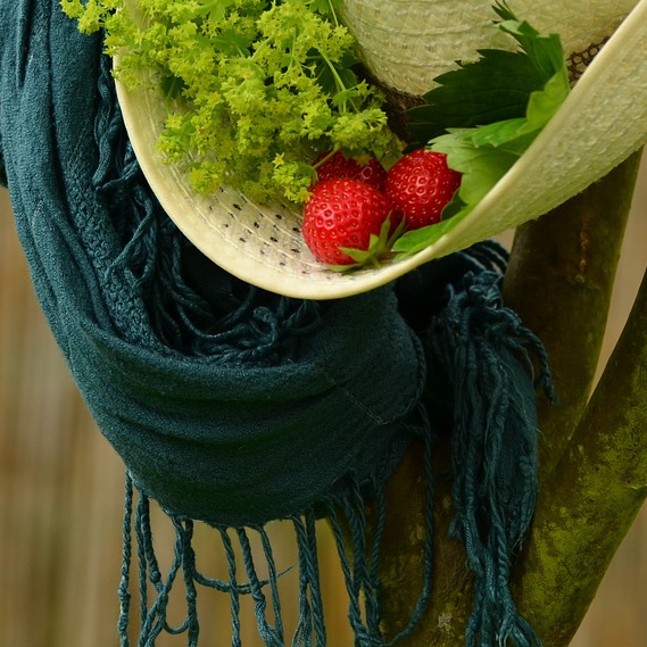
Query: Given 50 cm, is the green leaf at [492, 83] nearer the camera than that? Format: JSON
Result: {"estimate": false}
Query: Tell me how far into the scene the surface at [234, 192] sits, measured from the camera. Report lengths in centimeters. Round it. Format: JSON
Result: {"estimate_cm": 89}
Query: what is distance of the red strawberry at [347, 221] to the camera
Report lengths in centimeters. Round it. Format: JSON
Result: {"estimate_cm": 83}
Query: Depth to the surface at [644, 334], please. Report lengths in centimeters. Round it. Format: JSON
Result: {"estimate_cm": 89}
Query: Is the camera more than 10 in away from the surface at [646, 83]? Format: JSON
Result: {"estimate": true}
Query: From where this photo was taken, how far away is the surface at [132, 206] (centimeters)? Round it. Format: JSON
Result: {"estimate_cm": 93}
